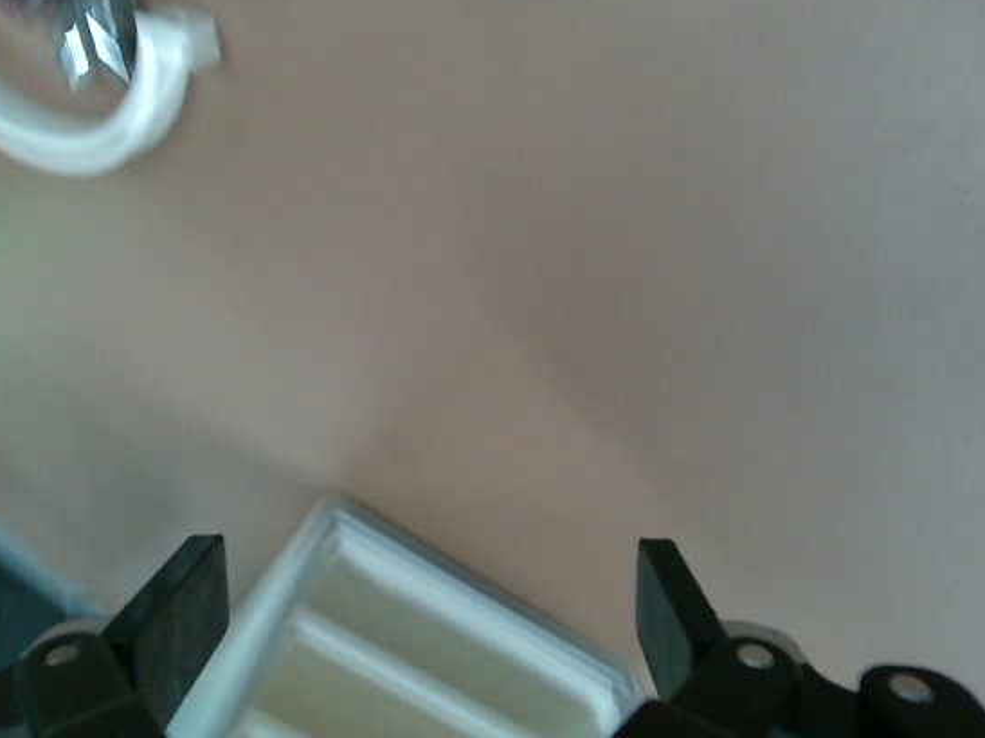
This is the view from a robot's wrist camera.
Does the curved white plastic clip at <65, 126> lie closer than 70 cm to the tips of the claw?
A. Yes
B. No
A.
